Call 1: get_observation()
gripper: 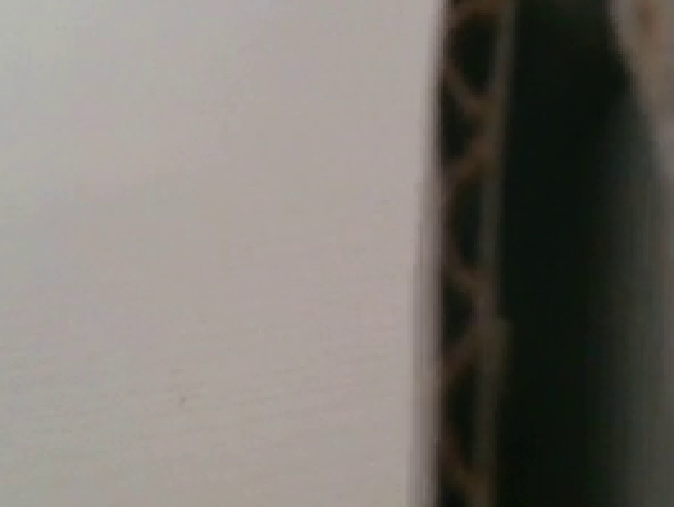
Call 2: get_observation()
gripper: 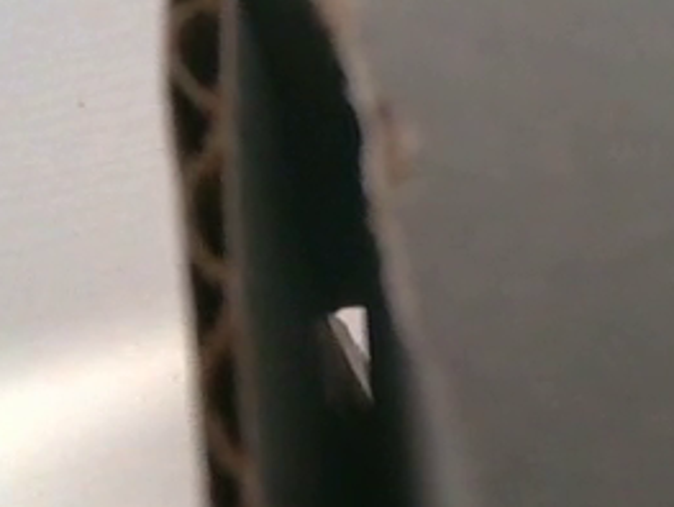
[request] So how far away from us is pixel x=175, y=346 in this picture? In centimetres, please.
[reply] 18.8
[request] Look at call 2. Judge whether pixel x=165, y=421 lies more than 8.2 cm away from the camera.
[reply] yep
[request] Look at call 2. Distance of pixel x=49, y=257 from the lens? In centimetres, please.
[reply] 18.5
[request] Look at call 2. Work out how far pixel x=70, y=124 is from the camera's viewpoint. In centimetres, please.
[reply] 19.0
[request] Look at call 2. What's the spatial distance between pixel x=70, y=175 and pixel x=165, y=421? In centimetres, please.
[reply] 4.8
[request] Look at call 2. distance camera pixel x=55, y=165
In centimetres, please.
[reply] 18.8
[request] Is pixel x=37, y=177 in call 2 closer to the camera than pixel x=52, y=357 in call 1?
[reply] nope
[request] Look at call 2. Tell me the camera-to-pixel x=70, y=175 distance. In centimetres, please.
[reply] 18.9
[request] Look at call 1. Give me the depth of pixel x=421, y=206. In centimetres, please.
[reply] 18.3
